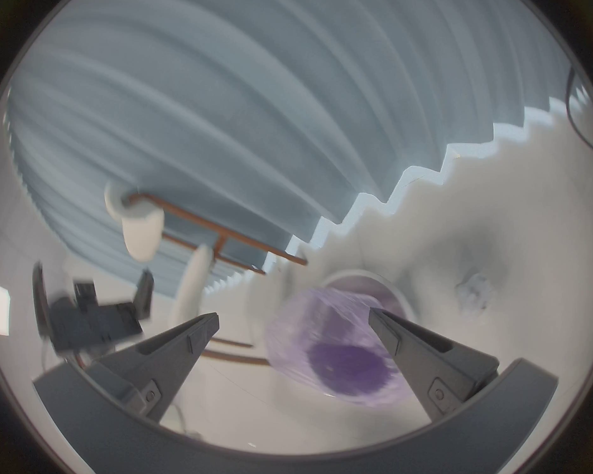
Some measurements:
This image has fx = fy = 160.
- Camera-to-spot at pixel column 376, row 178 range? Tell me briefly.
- It's about 45.5cm away.
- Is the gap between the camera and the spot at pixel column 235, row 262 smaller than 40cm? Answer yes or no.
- No.
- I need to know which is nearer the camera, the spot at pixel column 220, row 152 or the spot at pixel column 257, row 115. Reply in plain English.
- The spot at pixel column 257, row 115, by the look of it.
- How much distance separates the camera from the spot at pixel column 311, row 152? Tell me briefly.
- Estimated at 47.0cm.
